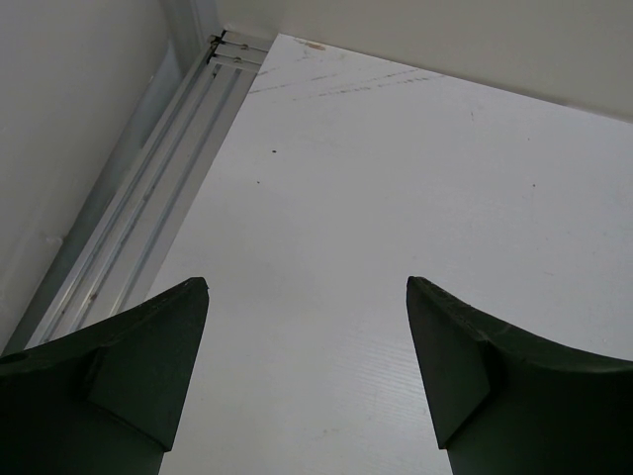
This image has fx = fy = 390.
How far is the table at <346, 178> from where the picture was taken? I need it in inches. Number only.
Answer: 17.8
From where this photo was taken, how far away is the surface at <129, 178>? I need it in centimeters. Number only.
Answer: 47.7
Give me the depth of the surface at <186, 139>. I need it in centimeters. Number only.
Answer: 48.2
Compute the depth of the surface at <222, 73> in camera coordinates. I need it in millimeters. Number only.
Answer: 538
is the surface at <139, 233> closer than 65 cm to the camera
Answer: yes
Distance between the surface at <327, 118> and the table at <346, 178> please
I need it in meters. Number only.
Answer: 0.095
